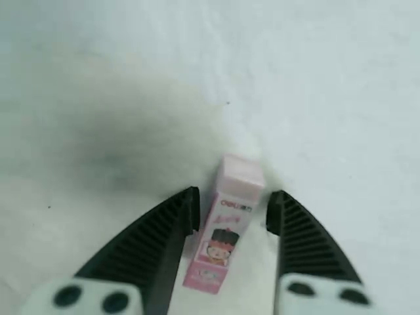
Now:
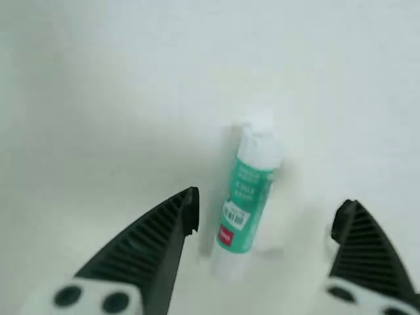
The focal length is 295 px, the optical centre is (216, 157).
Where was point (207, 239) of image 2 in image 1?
out of view
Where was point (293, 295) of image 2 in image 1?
out of view
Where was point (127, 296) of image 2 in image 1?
on the gripper
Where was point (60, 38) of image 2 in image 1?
out of view
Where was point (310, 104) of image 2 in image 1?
out of view
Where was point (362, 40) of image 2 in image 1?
out of view
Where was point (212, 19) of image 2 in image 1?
out of view
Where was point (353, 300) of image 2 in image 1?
on the gripper
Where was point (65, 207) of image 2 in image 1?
out of view
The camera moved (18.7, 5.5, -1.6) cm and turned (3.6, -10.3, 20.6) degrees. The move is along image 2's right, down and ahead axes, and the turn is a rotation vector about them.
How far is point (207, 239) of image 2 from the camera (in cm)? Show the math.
Same point in image 1: out of view, so can't triangulate
Depth by eye: about 16.9 cm
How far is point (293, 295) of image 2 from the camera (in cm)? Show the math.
Same point in image 1: out of view, so can't triangulate
Depth by eye: about 18.1 cm
